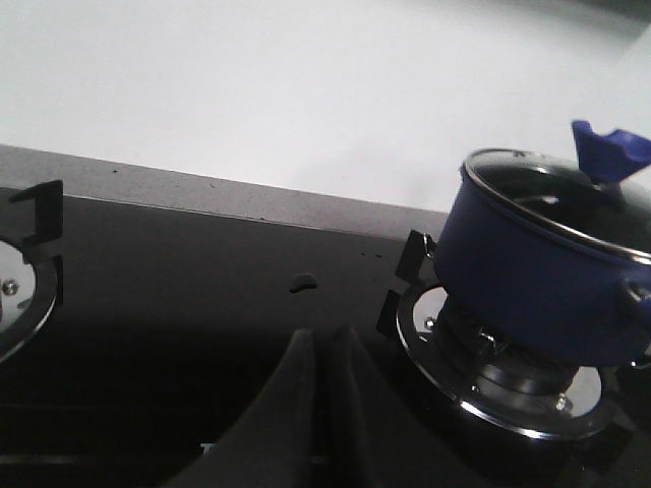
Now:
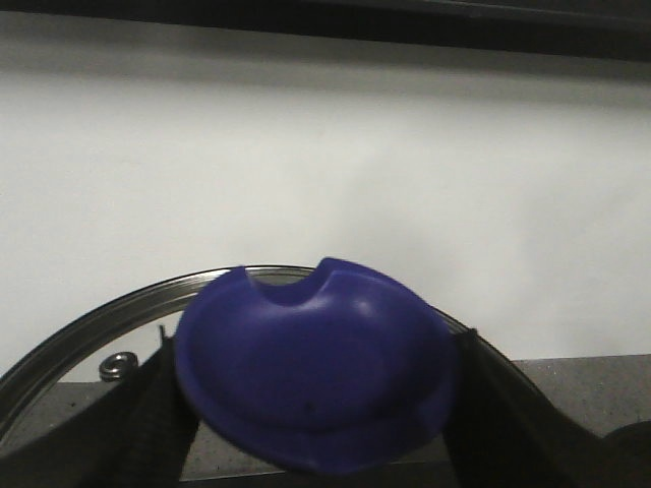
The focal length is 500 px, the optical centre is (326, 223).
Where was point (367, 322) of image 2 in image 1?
moved
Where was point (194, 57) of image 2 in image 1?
out of view
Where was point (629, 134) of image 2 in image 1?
[540, 20]
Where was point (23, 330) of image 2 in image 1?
[81, 109]
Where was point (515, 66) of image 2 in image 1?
out of view
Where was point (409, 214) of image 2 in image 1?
[378, 59]
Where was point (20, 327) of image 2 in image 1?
[79, 106]
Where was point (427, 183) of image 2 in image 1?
[394, 34]
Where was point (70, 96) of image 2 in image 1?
out of view
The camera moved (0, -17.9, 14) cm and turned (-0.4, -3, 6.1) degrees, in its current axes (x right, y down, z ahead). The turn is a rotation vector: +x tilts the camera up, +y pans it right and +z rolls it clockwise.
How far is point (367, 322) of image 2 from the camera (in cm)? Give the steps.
Same point in image 1: it moved, so can't triangulate
Depth by eye: about 11.7 cm
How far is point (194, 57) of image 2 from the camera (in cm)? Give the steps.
Same point in image 1: out of view, so can't triangulate
Depth by eye: about 30.8 cm
